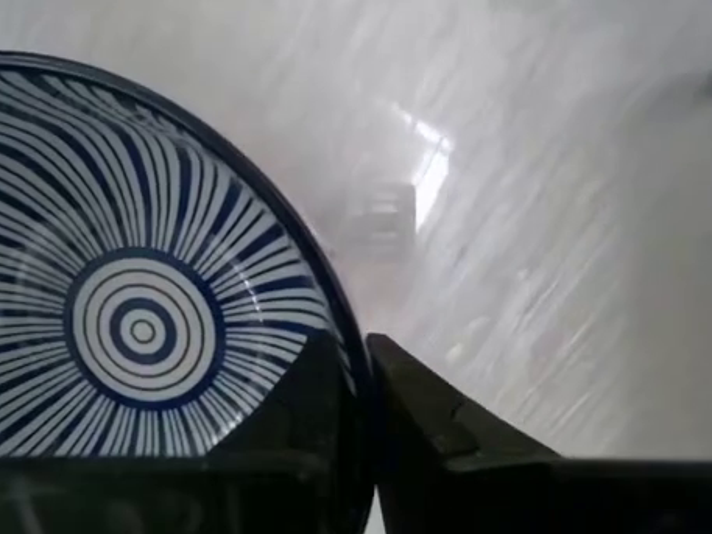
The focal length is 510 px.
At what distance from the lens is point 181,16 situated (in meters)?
0.17

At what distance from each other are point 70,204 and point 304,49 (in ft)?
0.32

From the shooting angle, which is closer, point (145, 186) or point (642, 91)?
point (145, 186)

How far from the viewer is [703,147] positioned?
8.47 inches

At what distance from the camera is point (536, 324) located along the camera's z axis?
219 mm

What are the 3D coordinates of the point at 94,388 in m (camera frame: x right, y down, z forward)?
(-0.077, 0.036, 0.140)

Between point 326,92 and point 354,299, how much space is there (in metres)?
0.08

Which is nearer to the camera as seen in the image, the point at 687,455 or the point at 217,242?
the point at 217,242

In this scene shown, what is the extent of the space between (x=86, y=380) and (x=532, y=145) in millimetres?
178

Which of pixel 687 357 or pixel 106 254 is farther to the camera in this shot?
pixel 687 357

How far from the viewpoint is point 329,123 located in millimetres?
186

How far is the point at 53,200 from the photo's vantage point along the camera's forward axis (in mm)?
128

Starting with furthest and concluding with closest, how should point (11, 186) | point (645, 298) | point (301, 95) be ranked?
point (645, 298) > point (301, 95) > point (11, 186)

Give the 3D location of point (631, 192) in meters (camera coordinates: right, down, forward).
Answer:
(0.109, -0.030, 0.214)

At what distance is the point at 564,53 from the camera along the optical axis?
0.646ft

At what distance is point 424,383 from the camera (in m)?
0.08

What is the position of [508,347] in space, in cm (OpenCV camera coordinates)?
(6.3, 3.4, 21.9)

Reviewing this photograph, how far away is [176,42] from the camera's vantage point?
16.9 centimetres

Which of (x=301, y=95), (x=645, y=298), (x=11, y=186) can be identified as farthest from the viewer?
(x=645, y=298)

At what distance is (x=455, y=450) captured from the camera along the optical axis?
6.2 cm

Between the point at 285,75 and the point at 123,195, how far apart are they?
0.08 metres

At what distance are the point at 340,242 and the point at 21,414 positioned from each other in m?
0.12

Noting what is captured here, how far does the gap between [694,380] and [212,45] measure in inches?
9.66
